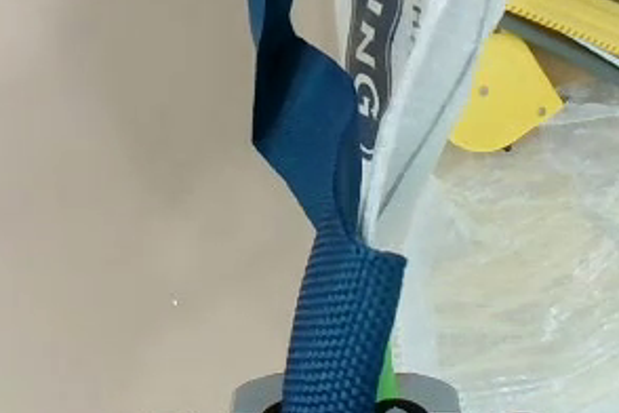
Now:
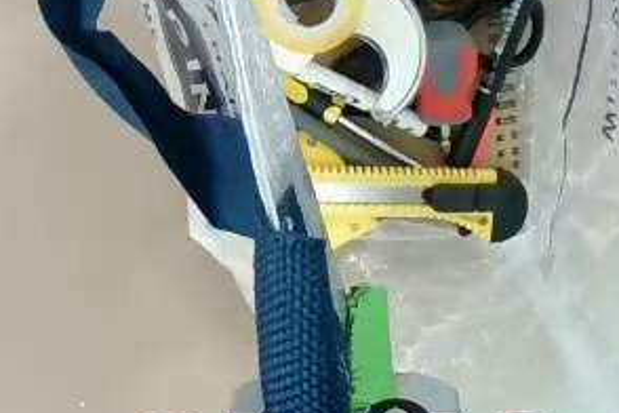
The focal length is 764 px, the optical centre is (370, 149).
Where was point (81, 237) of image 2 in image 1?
[194, 119]
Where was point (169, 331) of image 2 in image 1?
[275, 228]
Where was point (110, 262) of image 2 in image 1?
[222, 148]
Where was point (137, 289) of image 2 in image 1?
[248, 180]
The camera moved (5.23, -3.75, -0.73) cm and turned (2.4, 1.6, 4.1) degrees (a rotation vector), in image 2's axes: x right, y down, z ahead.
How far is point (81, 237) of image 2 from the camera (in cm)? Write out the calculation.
Same point in image 1: (194, 119)
Lens distortion: too large to triangulate
Depth by eye ≈ 37.2 cm
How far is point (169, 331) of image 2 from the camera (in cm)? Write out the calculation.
Same point in image 1: (275, 228)
Lens distortion: too large to triangulate
Depth by eye ≈ 39.5 cm
